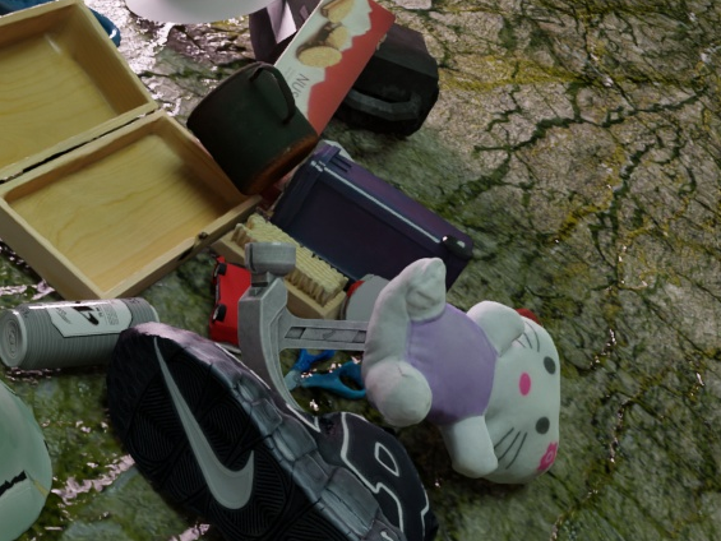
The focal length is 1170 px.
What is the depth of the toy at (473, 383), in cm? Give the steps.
Edge pixels: (369, 317), (558, 440)
Physical span across the view ~ 16.3 cm
Span in the image = sqrt((558 - 369)**2 + (440 - 317)**2) = 225 px
Distance = focal length * physical span / span in the image = 1170 * 16.3 / 225 = 84.8 cm
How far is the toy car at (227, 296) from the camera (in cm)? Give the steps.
Edge pixels: (235, 264), (219, 342)
Physical span across the view ~ 6.2 cm
Span in the image = sqrt((235 - 219)**2 + (342 - 264)**2) = 80 px
Distance = focal length * physical span / span in the image = 1170 * 6.2 / 80 = 90.7 cm
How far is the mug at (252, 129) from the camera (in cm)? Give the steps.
Edge pixels: (218, 84), (290, 171)
Physical span across the view ~ 9.3 cm
Span in the image = sqrt((290 - 218)**2 + (171 - 84)**2) = 113 px
Distance = focal length * physical span / span in the image = 1170 * 9.3 / 113 = 96.3 cm
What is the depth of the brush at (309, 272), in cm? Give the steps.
Edge pixels: (229, 232), (339, 316)
Physical span across the view ~ 11.3 cm
Span in the image = sqrt((339 - 229)**2 + (316 - 232)**2) = 138 px
Distance = focal length * physical span / span in the image = 1170 * 11.3 / 138 = 95.8 cm
